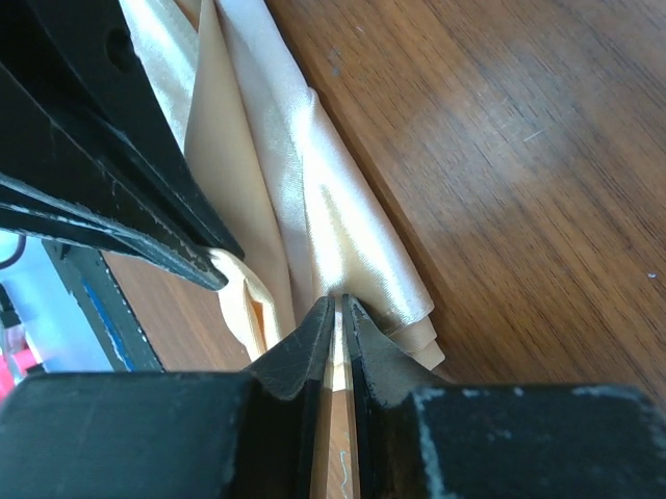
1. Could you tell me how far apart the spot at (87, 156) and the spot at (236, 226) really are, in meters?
roughly 0.065 m
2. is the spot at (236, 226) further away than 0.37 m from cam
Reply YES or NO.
NO
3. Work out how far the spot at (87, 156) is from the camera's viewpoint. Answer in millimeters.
It's 92 mm away.
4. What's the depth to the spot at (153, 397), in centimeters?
3.3 cm from the camera.
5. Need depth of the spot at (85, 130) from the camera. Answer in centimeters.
Depth: 9.0 cm.
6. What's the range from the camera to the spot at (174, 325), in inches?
11.0 in from the camera.
